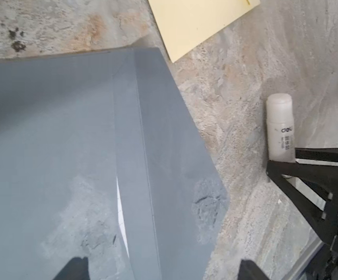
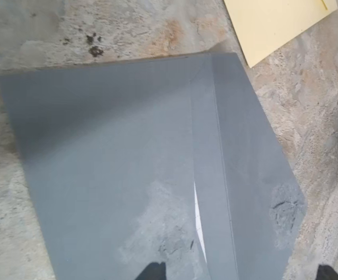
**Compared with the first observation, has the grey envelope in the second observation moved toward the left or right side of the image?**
right

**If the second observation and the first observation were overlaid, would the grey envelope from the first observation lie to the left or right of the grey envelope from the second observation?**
left

